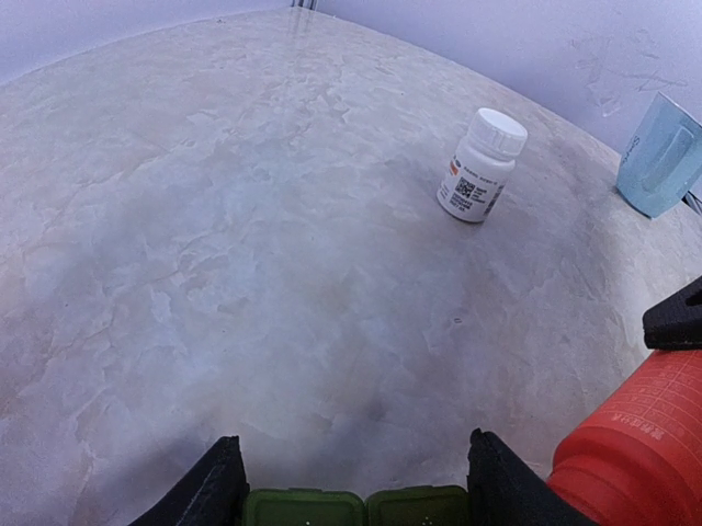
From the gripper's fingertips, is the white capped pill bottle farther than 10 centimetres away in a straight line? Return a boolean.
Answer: True
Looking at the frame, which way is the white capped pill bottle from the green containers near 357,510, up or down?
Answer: up
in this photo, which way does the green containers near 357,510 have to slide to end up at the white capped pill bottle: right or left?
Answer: right
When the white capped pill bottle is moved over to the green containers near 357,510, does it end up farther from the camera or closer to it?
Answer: closer
